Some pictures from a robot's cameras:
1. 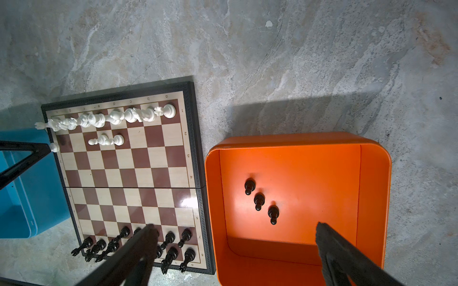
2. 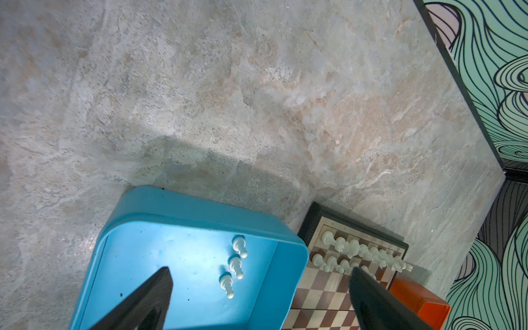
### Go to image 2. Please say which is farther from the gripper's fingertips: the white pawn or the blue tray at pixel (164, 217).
the white pawn

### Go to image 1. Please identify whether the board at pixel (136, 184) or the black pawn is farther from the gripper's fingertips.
the black pawn

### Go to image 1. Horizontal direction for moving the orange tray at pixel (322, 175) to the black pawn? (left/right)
left

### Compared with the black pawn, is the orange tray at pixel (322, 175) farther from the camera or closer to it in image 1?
closer

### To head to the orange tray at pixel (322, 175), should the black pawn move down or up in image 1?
up

